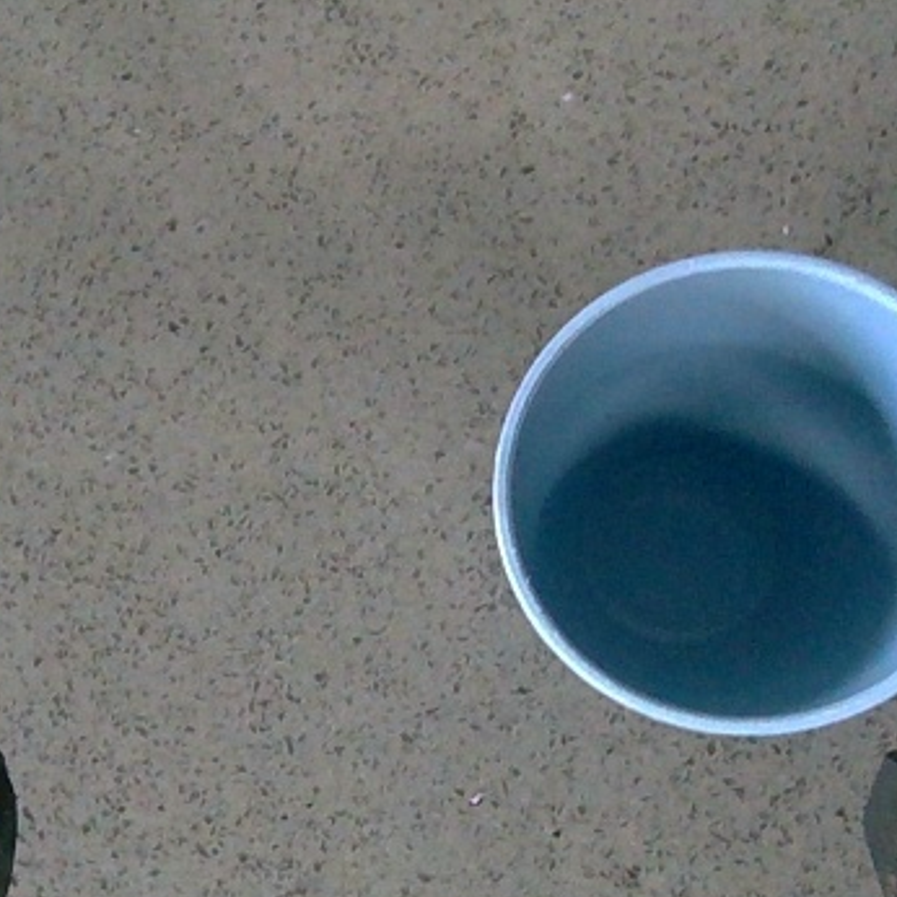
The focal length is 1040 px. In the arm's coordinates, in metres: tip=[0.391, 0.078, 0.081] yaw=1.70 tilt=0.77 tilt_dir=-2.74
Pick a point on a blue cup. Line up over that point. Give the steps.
Blue cup: pixel (758, 480)
Spot straight below the gripper: (529, 797)
Offset right in the picture ~ 0.059 m
Offset up in the picture ~ 0.078 m
Picture right, in the arm's axes = (cos(yaw), sin(yaw)) = (cos(1.70), sin(1.70)) = (-0.129, 0.992)
Picture up, in the arm's axes = (-sin(yaw), cos(yaw)) = (-0.992, -0.129)
Move = offset right * picture right + offset up * picture up = 0.059 * (-0.129, 0.992) + 0.078 * (-0.992, -0.129) = (-0.085, 0.048) m
Goal = tip + move = (0.391, 0.078) + (-0.085, 0.048) = (0.306, 0.126) m
Distance to move = sqrt((-0.085)**2 + 0.048**2) = 0.098 m
Lined up before the move (within 0.02 m)? 0.098 >= 0.02, so no
